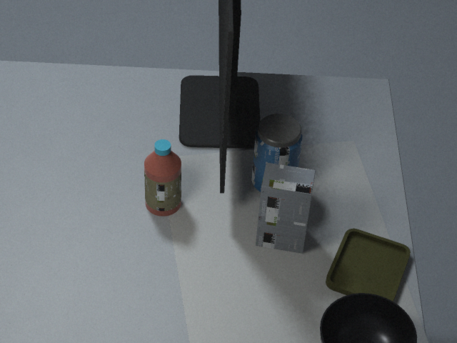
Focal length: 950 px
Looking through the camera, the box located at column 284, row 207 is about 1.69 metres away.
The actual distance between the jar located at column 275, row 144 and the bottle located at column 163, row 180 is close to 0.22 metres.
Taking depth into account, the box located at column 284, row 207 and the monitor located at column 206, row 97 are 0.45 metres apart.
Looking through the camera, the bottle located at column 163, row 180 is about 1.75 metres away.
